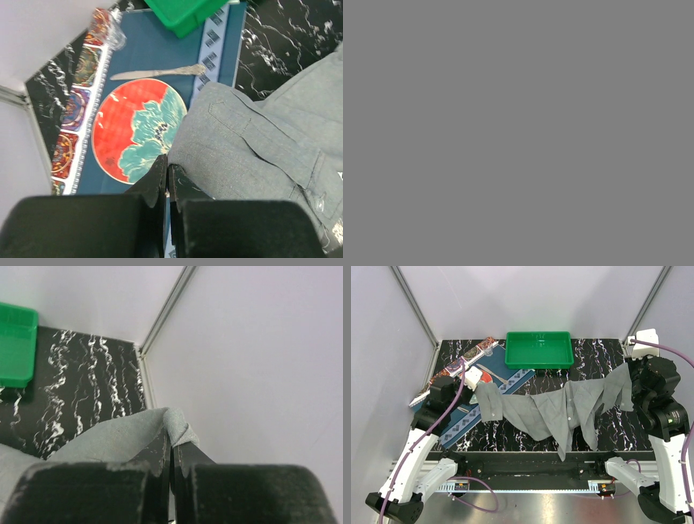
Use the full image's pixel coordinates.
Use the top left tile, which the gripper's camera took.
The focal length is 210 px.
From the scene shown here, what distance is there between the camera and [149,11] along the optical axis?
51.6cm

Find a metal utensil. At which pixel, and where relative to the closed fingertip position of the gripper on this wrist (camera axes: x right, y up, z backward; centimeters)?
[156,71], offset (-3.4, 15.1, -31.7)

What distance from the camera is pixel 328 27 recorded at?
14.66 inches

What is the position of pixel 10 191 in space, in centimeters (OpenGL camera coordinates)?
(-35.4, -13.1, -45.0)

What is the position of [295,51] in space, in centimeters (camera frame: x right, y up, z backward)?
(22.8, 14.7, -38.2)

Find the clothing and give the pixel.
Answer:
[257, 146]

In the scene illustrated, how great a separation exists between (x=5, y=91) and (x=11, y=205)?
13.51 inches

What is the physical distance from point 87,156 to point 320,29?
0.532 metres

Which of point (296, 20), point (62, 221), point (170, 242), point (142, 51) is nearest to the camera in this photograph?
point (62, 221)

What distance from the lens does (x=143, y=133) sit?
434 mm

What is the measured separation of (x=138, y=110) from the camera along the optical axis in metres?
0.449

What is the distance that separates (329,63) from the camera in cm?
32.1

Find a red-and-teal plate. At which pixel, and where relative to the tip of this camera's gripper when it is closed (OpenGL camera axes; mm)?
(134, 129), offset (-77, 22, -293)

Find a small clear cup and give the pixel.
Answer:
[115,35]

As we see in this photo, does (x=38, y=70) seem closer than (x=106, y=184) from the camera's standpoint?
No

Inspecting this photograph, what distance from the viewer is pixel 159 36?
48.8 cm

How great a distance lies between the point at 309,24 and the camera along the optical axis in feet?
1.261

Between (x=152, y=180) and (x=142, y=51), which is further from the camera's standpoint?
(x=142, y=51)

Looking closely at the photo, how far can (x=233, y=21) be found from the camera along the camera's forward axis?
0.436 metres

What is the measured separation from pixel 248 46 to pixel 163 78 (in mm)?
184

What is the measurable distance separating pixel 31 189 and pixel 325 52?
682mm
